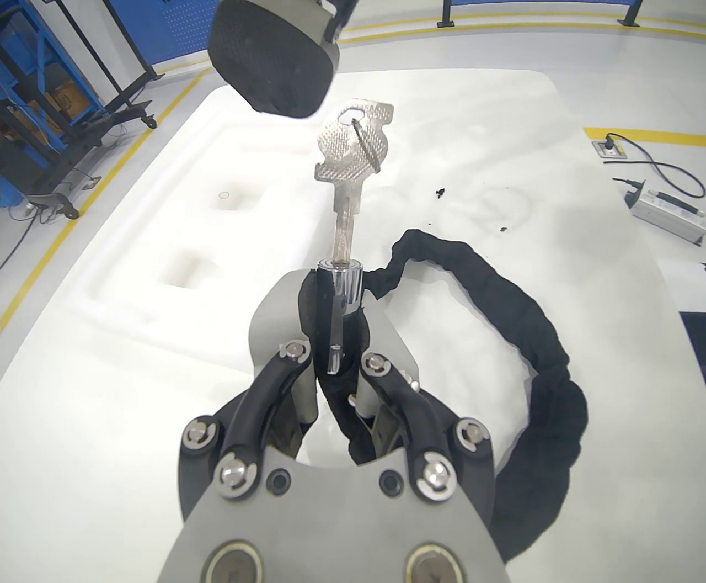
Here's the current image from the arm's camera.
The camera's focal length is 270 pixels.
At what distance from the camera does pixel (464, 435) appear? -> 6.9 cm
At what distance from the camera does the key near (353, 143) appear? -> 8.8 cm
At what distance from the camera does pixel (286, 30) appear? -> 6.6 cm
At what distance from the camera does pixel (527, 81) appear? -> 37.6 cm
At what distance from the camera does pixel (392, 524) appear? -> 5.1 cm
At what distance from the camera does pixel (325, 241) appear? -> 22.6 cm
